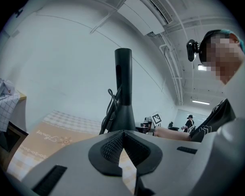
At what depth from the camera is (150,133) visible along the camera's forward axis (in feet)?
0.978

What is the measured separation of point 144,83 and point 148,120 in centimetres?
130.8

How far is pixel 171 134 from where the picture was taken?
25.2 cm

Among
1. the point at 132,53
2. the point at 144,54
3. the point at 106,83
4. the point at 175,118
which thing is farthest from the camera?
the point at 175,118

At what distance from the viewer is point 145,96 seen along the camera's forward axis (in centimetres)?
153.7

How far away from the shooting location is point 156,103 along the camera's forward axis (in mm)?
1937

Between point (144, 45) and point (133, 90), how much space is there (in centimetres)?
139.8

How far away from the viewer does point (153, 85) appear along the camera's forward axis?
67.84 inches

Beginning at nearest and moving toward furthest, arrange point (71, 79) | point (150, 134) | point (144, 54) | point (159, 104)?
point (150, 134) → point (71, 79) → point (144, 54) → point (159, 104)

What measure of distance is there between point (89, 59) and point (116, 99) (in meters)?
0.967

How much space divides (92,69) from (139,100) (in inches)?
45.78

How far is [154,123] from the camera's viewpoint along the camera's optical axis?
299 mm

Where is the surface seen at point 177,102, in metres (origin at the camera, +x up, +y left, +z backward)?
(-0.322, -4.202, -3.675)

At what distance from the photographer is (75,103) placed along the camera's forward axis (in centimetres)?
72.4

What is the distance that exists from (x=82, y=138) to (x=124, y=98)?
0.519 meters

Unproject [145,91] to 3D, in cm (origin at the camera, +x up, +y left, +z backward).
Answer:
(16.5, -60.5, -153.1)

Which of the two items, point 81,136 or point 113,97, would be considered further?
point 81,136

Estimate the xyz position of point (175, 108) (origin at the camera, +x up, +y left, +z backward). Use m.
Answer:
(-0.845, -4.170, -3.858)

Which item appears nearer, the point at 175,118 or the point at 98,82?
the point at 98,82

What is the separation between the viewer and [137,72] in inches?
51.72

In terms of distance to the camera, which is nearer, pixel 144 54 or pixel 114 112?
pixel 114 112

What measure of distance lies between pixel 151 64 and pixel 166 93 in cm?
165.7

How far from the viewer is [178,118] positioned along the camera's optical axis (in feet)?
11.655
